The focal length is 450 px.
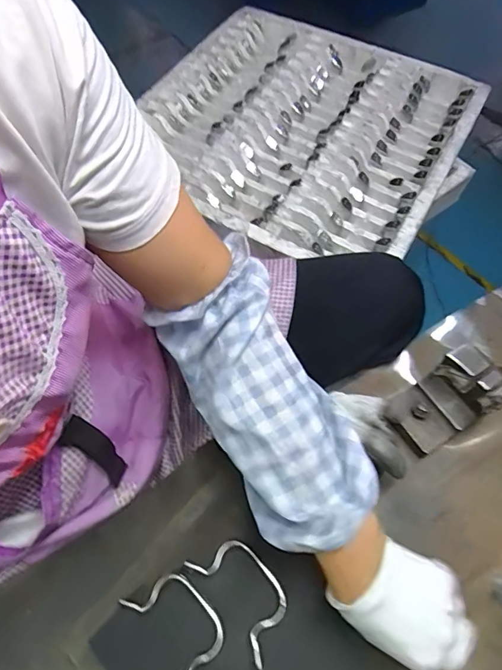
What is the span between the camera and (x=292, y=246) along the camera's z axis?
658 mm

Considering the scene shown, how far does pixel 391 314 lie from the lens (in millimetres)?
499

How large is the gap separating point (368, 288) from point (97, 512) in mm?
362

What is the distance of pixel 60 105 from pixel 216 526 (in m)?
0.371

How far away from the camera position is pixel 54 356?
0.280 metres

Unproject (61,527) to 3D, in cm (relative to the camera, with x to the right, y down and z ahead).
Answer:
(-16.7, 16.8, 39.8)

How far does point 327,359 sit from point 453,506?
18.8 cm

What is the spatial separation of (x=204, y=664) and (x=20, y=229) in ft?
1.170

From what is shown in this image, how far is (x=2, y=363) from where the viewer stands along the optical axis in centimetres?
24.4

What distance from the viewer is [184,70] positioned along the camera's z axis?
83.0 centimetres

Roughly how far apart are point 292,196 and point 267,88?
0.881 ft

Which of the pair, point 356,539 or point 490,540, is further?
point 490,540

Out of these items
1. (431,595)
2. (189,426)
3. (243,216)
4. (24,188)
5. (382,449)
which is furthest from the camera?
(243,216)

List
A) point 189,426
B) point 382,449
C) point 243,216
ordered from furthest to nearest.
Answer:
point 243,216, point 189,426, point 382,449

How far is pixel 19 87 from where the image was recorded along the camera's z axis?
0.199 metres

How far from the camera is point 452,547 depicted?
43.2 cm

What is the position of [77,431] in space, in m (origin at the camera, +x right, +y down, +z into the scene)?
(-0.155, 0.086, 0.401)

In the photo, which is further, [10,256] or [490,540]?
[490,540]

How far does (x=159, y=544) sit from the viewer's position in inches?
16.78

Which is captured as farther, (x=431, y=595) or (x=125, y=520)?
(x=125, y=520)

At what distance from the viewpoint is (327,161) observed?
73.4 centimetres

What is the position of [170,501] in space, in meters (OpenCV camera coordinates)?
(-0.080, 0.164, 0.448)

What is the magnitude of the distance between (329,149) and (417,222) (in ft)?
0.650
